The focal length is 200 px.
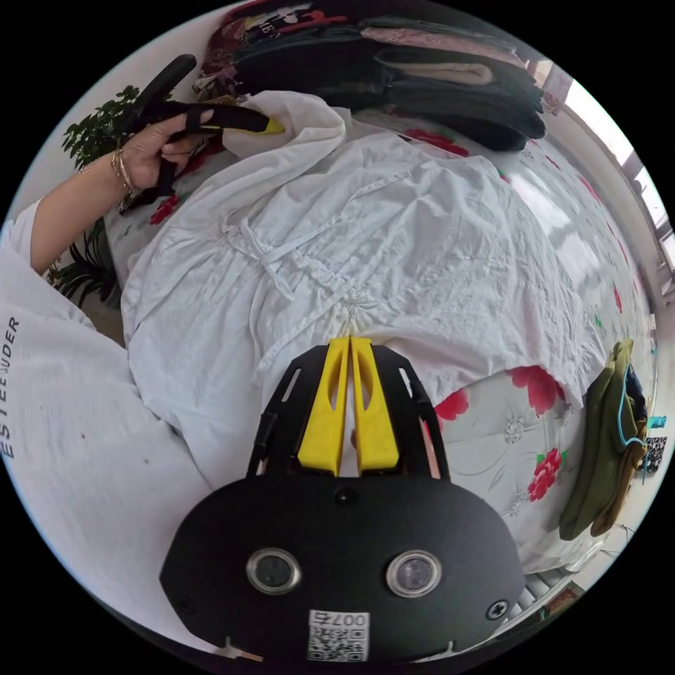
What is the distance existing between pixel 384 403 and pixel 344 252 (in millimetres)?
155

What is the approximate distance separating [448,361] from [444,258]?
0.102m

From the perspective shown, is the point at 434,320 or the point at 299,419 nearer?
the point at 299,419

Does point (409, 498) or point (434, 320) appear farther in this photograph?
point (434, 320)

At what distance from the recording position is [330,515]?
0.128 feet

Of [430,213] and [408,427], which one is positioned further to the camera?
[430,213]

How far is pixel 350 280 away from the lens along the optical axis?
176 mm

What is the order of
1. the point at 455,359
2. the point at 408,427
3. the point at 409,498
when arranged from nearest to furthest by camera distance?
the point at 409,498
the point at 408,427
the point at 455,359

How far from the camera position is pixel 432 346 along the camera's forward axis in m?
0.163

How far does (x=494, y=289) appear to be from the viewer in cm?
16.3

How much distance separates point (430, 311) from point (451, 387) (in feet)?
0.238

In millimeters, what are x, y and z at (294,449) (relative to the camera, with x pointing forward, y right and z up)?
(61, -16, -37)

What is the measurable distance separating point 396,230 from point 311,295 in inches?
4.42

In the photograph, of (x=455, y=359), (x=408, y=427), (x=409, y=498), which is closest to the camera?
(x=409, y=498)

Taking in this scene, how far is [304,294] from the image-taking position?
0.176 m

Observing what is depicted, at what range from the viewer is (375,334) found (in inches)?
6.57

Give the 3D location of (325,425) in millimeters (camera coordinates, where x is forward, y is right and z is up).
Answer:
(69, -5, -31)

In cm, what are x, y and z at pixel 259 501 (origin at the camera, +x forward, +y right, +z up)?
(4.1, -2.2, -4.4)

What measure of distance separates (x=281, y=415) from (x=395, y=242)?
185mm

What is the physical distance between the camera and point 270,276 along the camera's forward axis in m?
0.181

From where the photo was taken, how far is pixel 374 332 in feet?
0.548

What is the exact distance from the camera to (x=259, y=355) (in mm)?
179

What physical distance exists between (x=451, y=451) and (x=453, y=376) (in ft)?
0.243
